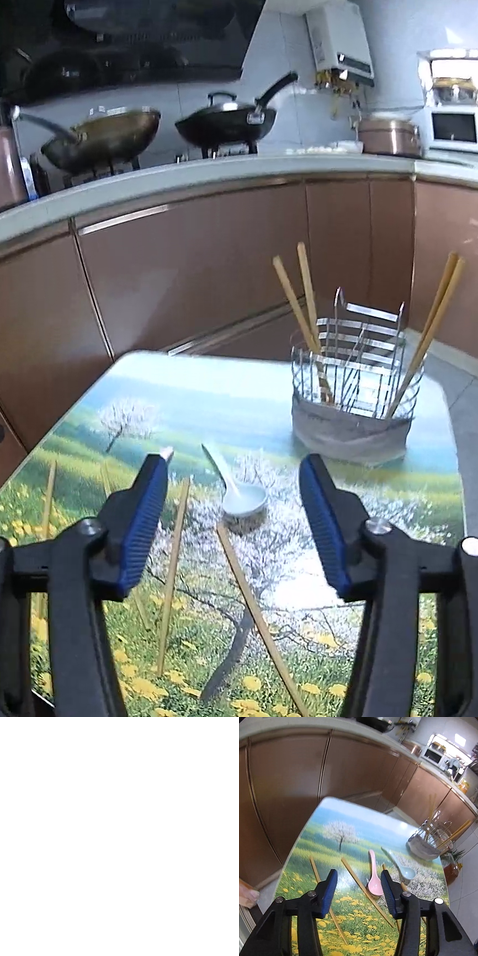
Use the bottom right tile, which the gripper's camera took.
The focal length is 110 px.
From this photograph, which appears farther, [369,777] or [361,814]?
[369,777]

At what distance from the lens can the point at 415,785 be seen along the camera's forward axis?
3.694ft

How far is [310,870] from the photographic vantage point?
0.837 feet

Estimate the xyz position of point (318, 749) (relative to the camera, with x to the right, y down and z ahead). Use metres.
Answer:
(-0.131, -0.286, 0.274)

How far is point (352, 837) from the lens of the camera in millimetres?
364

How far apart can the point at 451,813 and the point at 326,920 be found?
1.421m

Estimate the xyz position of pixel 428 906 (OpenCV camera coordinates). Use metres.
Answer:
(0.053, 0.052, 0.062)

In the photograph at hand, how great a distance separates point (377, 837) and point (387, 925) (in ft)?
0.944

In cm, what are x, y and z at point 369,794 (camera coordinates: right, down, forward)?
(7.5, -28.7, 73.5)

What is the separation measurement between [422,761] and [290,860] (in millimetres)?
1436

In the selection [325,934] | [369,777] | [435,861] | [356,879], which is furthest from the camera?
[369,777]

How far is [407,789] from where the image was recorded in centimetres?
122.2

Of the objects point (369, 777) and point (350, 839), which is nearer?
point (350, 839)

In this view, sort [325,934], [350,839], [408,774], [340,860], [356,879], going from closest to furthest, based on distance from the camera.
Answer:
[325,934] → [356,879] → [340,860] → [350,839] → [408,774]

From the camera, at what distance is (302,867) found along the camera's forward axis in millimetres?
253

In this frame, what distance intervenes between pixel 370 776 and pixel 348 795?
17.7 cm

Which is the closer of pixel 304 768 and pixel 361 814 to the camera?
pixel 304 768

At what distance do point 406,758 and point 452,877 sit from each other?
1107mm

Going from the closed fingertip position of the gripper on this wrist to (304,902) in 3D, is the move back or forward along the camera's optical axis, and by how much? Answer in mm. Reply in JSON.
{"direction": "back", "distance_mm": 65}

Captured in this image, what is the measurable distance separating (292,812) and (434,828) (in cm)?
53.4

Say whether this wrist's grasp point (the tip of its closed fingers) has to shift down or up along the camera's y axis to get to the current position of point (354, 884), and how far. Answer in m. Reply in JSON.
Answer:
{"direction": "down", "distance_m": 0.078}

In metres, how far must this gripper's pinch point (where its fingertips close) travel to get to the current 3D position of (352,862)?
0.182

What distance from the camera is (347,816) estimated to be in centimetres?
42.5

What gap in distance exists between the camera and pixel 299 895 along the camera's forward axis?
20.7 cm

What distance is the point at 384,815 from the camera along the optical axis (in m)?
0.505

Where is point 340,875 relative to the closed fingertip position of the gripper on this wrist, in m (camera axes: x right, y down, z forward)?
(-0.047, 0.056, 0.143)

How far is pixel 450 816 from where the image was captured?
0.961 metres
